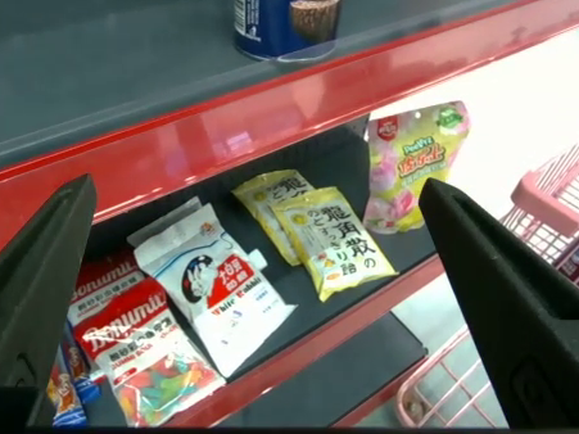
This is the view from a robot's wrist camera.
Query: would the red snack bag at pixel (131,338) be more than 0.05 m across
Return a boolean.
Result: True
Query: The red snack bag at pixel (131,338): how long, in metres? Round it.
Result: 0.16
